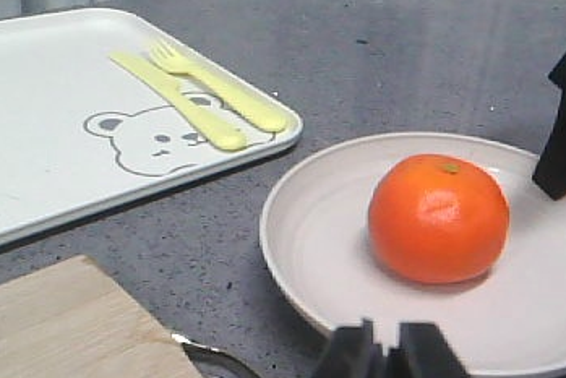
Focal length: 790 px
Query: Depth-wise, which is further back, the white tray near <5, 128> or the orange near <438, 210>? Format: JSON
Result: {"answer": "white tray"}
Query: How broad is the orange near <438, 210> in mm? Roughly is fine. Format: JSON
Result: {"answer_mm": 72}
